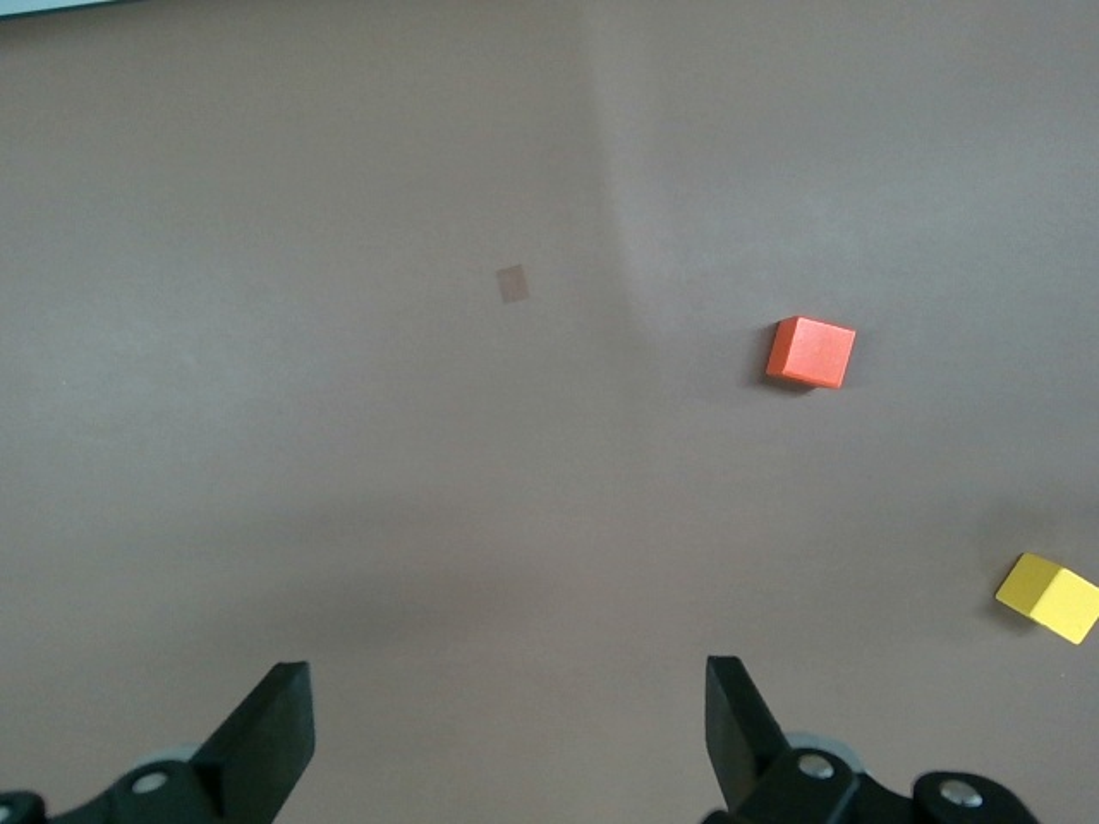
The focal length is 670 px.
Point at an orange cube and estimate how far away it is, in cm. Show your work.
Pixel: (811, 352)
Edges: (774, 343), (848, 361)
Apparent span = √((848 − 774)² + (361 − 343)²) = 76 px
True span ≈ 6.0 cm
Depth = focal length × true span / apparent span = 670 × 6.0 / 76 = 52.9 cm
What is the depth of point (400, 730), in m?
0.614
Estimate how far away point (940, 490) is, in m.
0.590
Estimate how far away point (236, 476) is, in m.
0.598
